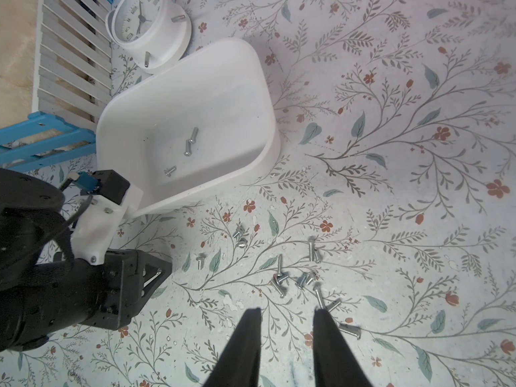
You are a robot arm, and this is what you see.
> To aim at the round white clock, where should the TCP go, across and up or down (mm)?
Left by 212 millimeters, up by 151 millimeters.
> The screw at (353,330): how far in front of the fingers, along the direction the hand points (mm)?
About 98 millimeters.
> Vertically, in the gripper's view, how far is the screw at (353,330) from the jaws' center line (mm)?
Down by 148 millimeters.
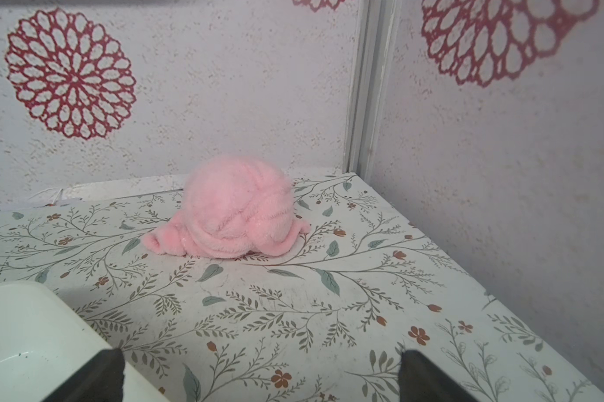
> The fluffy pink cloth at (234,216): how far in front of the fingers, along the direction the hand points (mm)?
About 198 millimeters.
